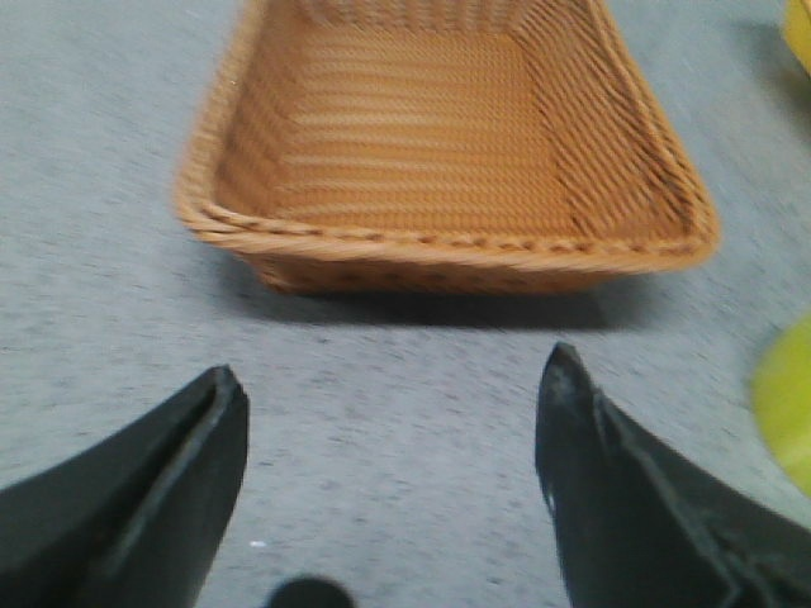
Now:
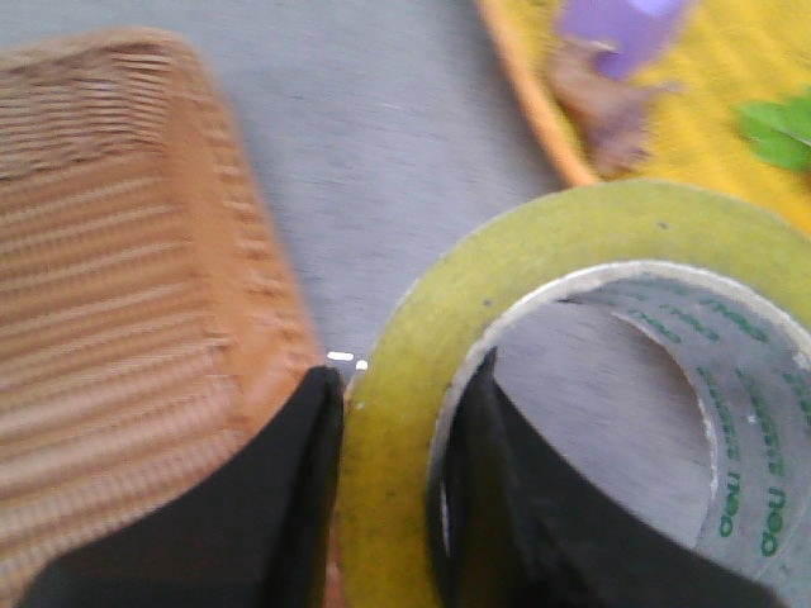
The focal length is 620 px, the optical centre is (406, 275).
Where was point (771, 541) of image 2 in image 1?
out of view
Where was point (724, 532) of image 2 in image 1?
out of view
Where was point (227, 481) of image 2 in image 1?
on the gripper
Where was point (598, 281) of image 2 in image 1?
out of view
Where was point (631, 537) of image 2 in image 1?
on the gripper
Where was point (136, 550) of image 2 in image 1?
on the gripper
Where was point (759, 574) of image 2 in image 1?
out of view
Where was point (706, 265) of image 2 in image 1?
out of view
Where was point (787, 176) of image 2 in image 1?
out of view
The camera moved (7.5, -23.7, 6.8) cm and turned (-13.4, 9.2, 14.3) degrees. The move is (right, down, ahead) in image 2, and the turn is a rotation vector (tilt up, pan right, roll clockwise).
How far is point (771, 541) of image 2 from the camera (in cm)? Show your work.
Same point in image 1: out of view, so can't triangulate
Depth ≈ 12.8 cm
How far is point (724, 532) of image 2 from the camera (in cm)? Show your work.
Same point in image 1: out of view, so can't triangulate
Depth ≈ 14.4 cm
